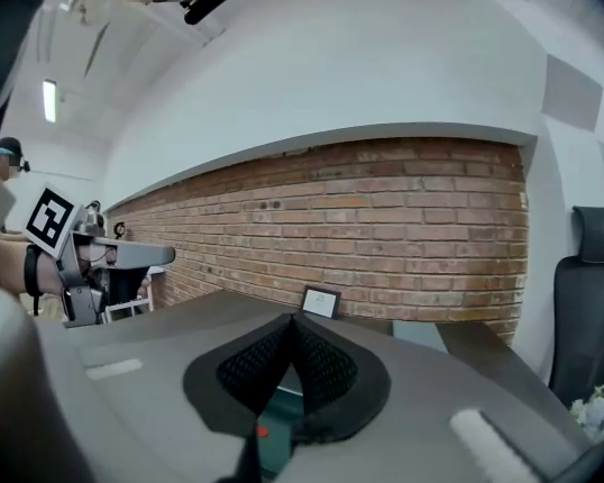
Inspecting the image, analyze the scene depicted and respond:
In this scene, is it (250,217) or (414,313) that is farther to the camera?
(250,217)

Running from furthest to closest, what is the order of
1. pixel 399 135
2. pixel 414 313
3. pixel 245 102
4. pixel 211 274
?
pixel 211 274 → pixel 245 102 → pixel 414 313 → pixel 399 135

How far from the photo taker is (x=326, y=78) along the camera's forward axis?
0.475 meters

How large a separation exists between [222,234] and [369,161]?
78.7 centimetres

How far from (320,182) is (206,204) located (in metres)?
0.700

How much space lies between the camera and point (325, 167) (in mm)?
636

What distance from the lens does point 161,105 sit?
100.5cm

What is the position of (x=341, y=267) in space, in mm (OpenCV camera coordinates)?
(150, 100, 628)

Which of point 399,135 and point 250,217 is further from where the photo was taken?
point 250,217

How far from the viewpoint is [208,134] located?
2.331 ft

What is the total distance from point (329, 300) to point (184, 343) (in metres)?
0.490

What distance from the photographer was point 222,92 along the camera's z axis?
2.211 feet

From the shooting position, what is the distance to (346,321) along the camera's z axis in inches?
22.69

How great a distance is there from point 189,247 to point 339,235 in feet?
3.156

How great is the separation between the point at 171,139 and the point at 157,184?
0.362 metres

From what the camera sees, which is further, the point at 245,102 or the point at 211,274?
the point at 211,274

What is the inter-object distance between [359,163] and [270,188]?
1.307 feet

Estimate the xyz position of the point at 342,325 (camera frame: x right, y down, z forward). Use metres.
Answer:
(0.142, 0.290, 0.550)

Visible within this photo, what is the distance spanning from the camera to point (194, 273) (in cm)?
97.0

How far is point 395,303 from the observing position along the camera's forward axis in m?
0.556

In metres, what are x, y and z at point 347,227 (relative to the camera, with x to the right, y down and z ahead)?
(0.169, -0.051, 0.616)

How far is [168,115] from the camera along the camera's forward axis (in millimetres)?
914

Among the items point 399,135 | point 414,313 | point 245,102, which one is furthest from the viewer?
point 245,102
